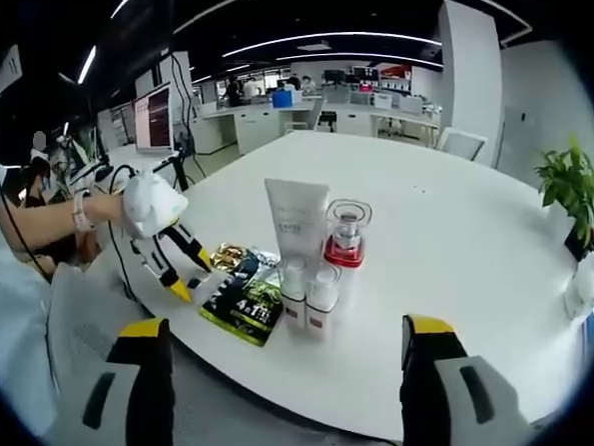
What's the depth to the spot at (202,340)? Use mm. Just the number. 235
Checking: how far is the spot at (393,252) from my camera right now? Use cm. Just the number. 35.3
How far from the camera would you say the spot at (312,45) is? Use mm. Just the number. 3785
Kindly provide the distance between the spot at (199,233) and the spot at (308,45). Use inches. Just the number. 219.0
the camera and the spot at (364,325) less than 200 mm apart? no
